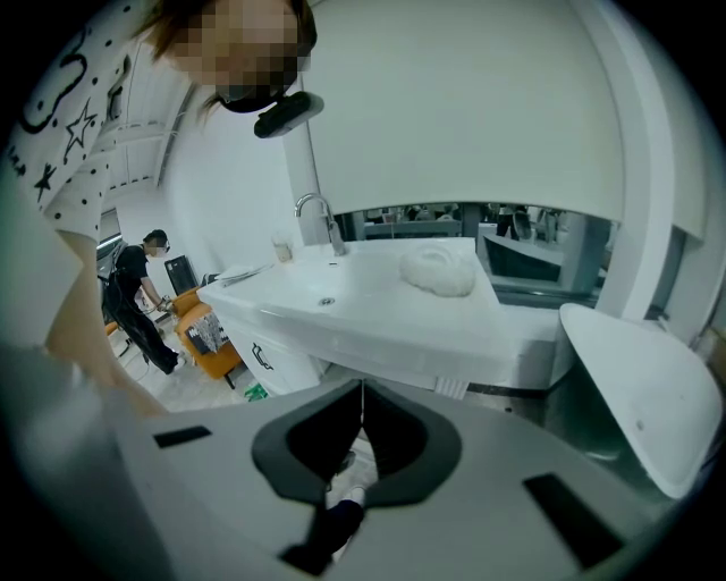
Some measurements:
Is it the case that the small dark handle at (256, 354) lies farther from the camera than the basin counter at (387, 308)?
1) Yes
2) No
1
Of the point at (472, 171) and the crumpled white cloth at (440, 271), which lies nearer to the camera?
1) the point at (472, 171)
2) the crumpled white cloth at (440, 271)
2
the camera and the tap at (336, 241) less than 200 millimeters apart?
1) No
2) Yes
1
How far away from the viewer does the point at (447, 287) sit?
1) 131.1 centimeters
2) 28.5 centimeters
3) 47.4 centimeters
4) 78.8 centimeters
2
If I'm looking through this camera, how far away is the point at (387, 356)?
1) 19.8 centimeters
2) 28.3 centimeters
1
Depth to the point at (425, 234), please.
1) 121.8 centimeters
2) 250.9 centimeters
1
